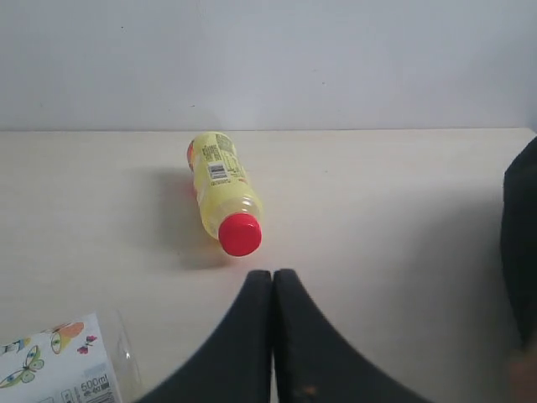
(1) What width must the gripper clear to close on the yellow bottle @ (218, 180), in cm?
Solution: Approximately 5.8 centimeters
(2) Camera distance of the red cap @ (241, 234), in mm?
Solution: Approximately 374 millimeters
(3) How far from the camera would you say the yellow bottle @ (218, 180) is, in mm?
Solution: Approximately 422 millimeters
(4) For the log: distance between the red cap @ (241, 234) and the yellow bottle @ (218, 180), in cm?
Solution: Approximately 7.4 centimeters
